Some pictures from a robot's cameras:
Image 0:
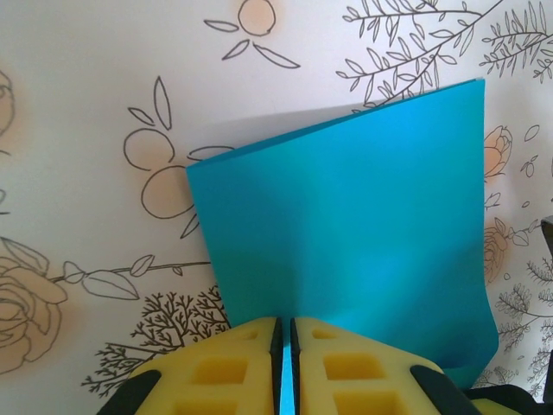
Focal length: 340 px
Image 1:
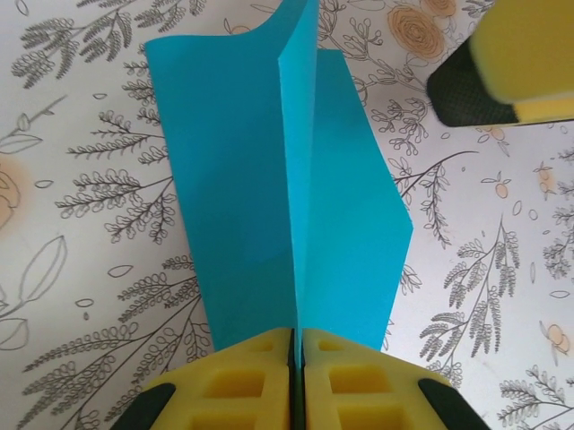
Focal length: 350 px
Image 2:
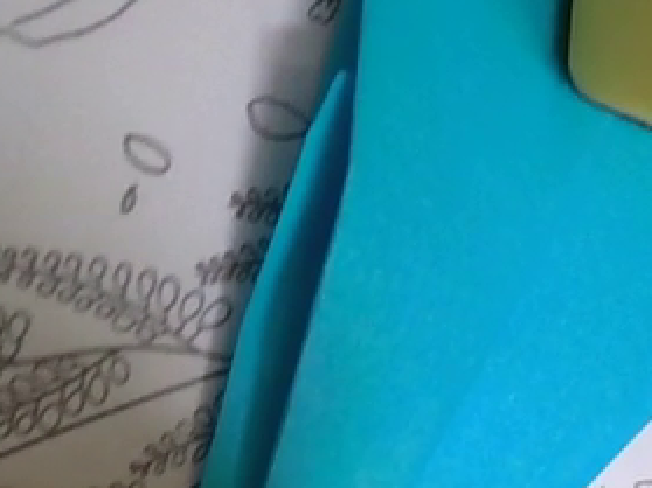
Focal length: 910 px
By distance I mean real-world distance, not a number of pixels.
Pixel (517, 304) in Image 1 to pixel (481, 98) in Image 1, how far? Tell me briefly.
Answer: Best guess: 11.1 centimetres.
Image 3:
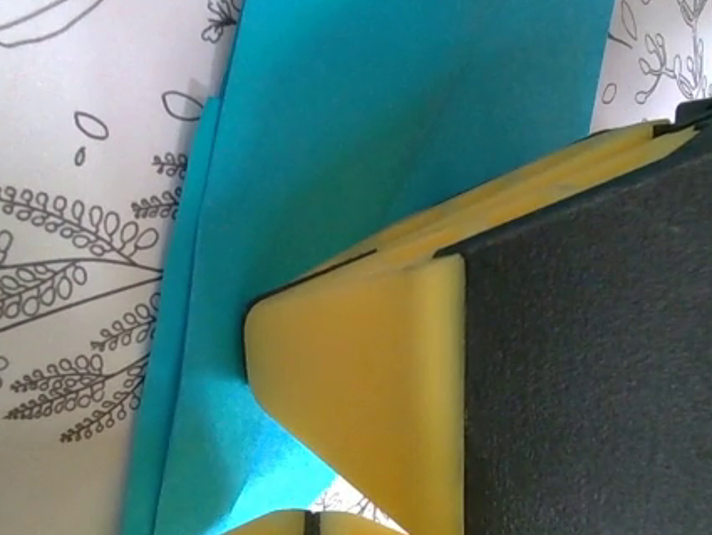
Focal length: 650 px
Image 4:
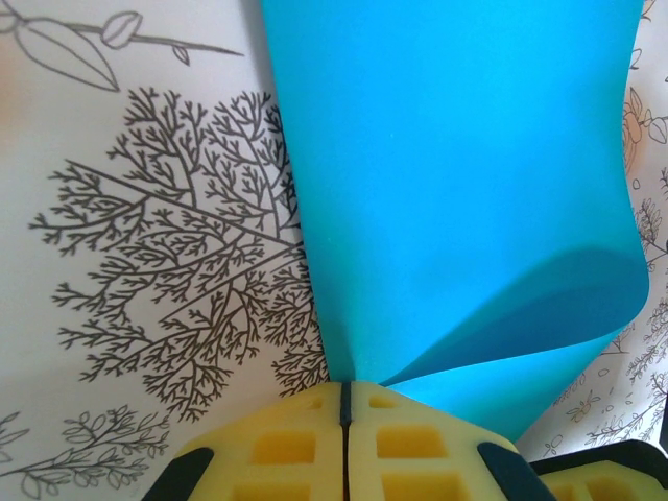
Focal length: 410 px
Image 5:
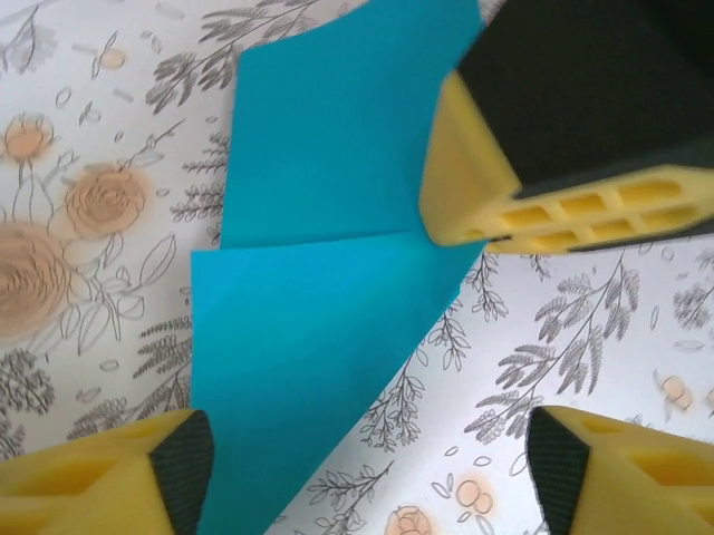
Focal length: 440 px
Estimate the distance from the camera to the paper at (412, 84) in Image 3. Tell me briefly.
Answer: It's roughly 11.4 centimetres from the lens.
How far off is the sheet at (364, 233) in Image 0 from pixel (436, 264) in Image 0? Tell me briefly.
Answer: They're about 3.6 centimetres apart.
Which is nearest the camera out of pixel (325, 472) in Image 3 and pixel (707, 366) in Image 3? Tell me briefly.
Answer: The closer one is pixel (707, 366) in Image 3.
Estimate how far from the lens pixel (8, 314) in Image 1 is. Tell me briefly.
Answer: Roughly 9.7 centimetres.
